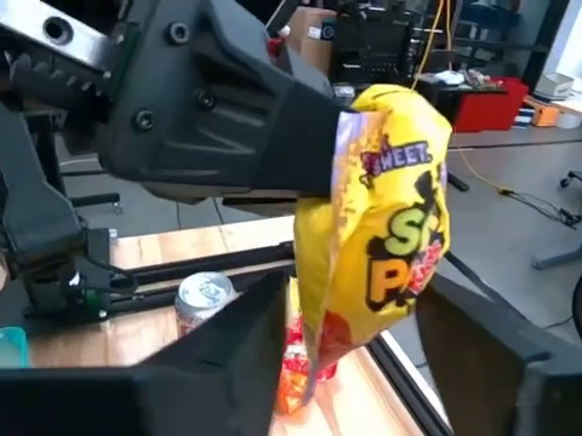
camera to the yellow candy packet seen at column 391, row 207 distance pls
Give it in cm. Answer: 8.1 cm
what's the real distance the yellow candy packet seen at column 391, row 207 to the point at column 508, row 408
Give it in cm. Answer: 4.1 cm
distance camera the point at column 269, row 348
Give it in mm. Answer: 82 mm
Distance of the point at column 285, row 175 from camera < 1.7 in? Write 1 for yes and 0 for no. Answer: 0
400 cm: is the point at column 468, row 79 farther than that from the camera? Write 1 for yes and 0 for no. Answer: 0
